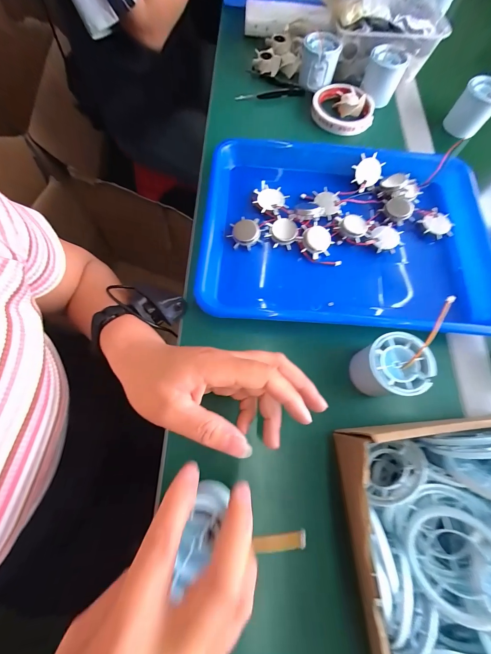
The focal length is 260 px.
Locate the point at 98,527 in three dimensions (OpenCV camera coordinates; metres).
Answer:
(-0.184, 0.251, 0.324)

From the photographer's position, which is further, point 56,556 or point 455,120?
point 455,120

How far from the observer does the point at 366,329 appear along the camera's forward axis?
0.853ft

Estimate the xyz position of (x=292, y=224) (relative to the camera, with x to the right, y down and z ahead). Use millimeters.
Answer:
(57, -123, 309)

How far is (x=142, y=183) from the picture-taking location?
78.4 cm

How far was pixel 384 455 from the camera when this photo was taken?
0.750ft

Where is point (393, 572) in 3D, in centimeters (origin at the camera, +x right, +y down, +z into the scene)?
(9.3, 15.5, 16.0)

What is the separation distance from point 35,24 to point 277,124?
130.4 cm

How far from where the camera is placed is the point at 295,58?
0.41 metres

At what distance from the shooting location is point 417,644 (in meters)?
0.15

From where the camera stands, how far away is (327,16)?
0.46 m

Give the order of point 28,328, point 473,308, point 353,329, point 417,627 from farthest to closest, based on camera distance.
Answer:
1. point 473,308
2. point 353,329
3. point 28,328
4. point 417,627

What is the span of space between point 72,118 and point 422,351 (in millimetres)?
978

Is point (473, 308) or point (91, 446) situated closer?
point (473, 308)

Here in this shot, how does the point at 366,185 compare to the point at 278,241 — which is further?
the point at 366,185

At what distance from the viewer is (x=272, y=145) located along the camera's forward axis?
1.097ft

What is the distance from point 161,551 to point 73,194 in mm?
911

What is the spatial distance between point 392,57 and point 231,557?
607 mm

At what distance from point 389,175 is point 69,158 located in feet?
2.95

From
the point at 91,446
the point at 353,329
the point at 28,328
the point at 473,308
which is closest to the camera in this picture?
the point at 28,328

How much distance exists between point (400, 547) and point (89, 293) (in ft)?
1.31

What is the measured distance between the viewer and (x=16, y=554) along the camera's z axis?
29.1 centimetres

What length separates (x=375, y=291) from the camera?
0.30 metres
